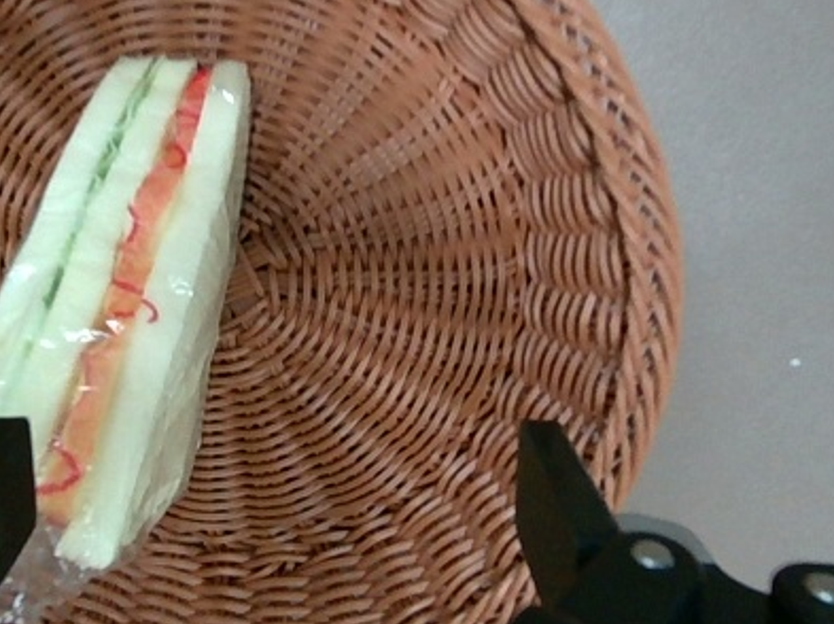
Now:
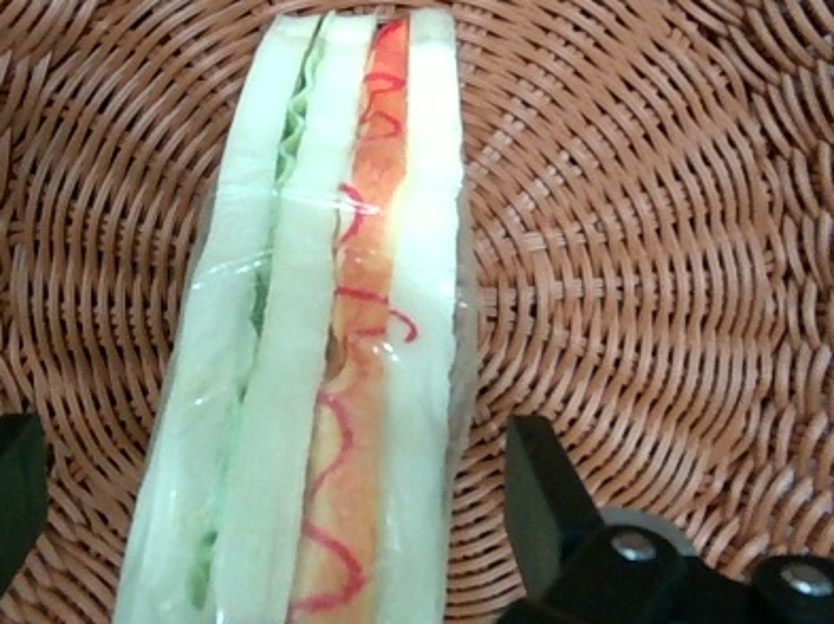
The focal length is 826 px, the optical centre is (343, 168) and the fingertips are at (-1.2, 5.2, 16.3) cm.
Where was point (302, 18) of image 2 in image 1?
[140, 59]
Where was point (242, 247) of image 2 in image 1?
[48, 247]
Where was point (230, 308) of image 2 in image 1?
[28, 292]
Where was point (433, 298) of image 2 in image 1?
[176, 292]
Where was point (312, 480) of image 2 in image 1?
[59, 410]
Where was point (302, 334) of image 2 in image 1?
[78, 312]
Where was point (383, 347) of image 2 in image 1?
[128, 325]
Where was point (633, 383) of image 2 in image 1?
[394, 353]
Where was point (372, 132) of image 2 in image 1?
[162, 162]
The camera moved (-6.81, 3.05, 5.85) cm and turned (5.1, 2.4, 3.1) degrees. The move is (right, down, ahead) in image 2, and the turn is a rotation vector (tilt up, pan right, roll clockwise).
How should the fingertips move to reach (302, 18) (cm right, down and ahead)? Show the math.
Match in image 1: (140, 59)
Lens distortion: small
With the camera's turn undone = (140, 59) rotated by (-5.1, -2.4, -3.1) degrees = (101, 144)
Shift in x = 101 - 302 = -201 px
Pixels from centre = 101 - 343 = -242 px
Depth = (focal length × move right - pixels from centre × move ahead) / shift = (826 × (-6.81) - (-242) × 5.85) / (-201) = (-5625.06 - (-1415.7)) / (-201) = -4209.36 / (-201) = 20.9 cm
Right of the camera = (x - centre x) × depth / focal length = (302 - 343) × 20.9 / 826 = -1.0 cm
Down from the camera = (y - centre y) × depth / focal length = (18 - 168) × 20.9 / 826 = -3.8 cm
From the fingertips = (right, down, depth) - fingertips = (-1.0, -3.8, 20.9) - (-1.2, 5.2, 16.3) = (0.2, -9.0, 4.6) cm
Would closing now pinch that exact spot? no
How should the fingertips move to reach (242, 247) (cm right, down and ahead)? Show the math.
Match in image 1: (48, 247)
Lens distortion: small
With the camera's turn undone = (48, 247) rotated by (-5.1, -2.4, -3.1) degrees = (11, 341)
Shift in x = 11 - 242 = -231 px
Pixels from centre = 11 - 343 = -332 px
Depth = (focal length × move right - pixels from centre × move ahead) / shift = (826 × (-6.81) - (-332) × 5.85) / (-231) = (-5625.06 - (-1942.2)) / (-231) = -3682.86 / (-231) = 15.9 cm
Right of the camera = (x - centre x) × depth / focal length = (242 - 343) × 15.9 / 826 = -1.9 cm
Down from the camera = (y - centre y) × depth / focal length = (247 - 168) × 15.9 / 826 = 1.5 cm
From the fingertips = (right, down, depth) - fingertips = (-1.9, 1.5, 15.9) - (-1.2, 5.2, 16.3) = (-0.7, -3.7, -0.4) cm
Would closing now pinch that exact spot? no
